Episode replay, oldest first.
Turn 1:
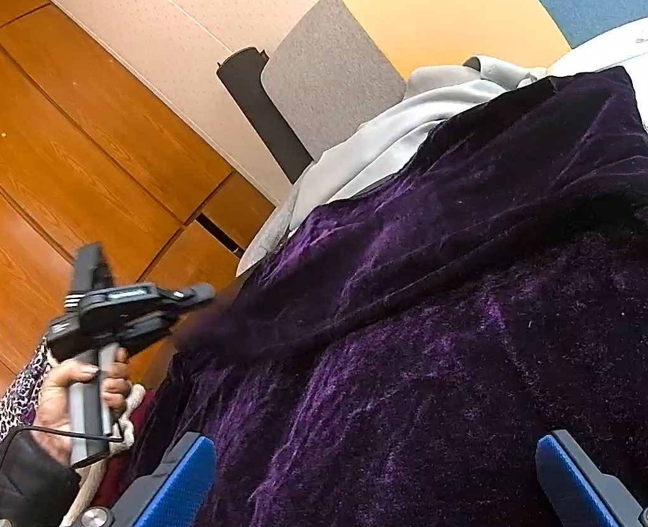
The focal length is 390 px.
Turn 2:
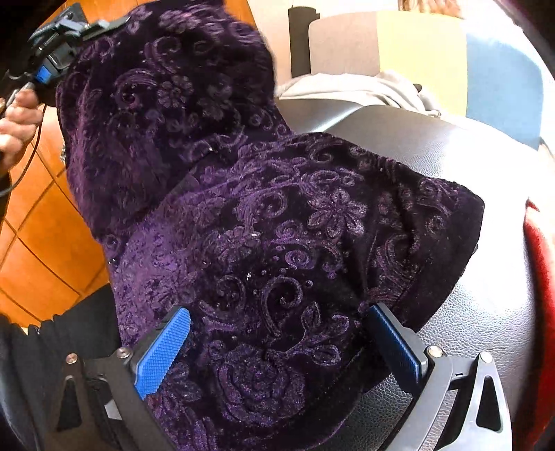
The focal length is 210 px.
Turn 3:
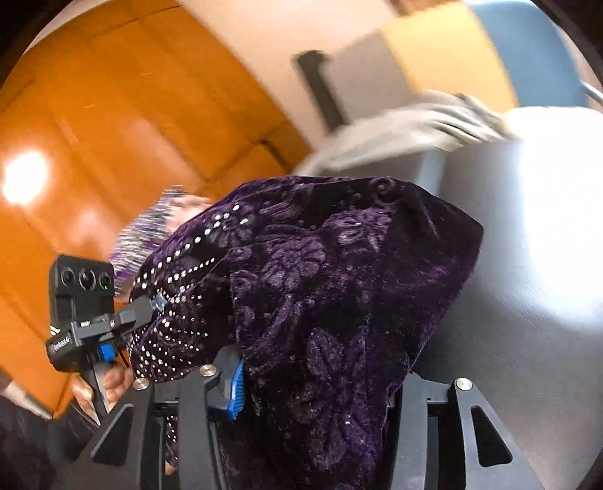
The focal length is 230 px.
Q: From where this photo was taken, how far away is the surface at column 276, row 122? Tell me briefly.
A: 1321 mm from the camera.
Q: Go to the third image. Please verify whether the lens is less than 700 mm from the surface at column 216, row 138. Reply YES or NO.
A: NO.
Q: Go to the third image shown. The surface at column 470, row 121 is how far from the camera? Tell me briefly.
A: 494 mm or so.
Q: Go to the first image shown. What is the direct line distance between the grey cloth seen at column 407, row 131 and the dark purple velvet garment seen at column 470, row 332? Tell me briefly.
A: Close to 610 mm.
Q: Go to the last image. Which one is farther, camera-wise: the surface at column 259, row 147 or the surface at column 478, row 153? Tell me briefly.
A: The surface at column 259, row 147, it's more distant.
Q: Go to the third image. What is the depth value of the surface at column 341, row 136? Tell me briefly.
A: Looks like 943 mm.
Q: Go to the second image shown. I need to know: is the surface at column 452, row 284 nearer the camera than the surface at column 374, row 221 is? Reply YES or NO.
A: YES.
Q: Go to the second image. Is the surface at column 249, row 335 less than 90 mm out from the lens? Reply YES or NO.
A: NO.
